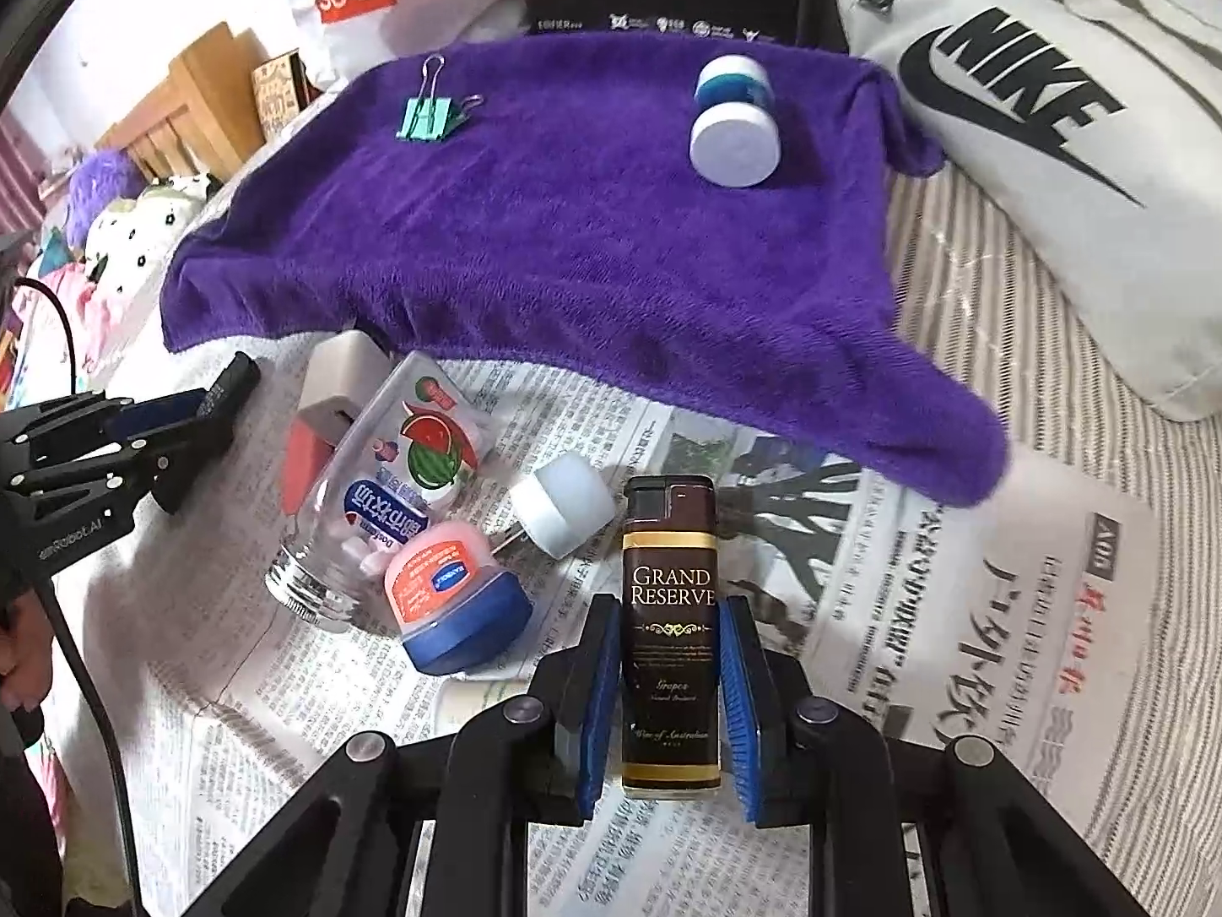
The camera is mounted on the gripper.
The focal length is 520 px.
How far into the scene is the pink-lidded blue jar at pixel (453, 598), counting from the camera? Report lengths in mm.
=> It's about 119mm away.
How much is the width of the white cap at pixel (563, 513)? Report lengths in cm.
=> Best guess: 2.4cm.
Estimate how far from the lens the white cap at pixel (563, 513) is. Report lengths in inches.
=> I'd say 4.9in.
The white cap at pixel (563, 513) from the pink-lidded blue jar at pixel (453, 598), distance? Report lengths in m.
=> ~0.036m
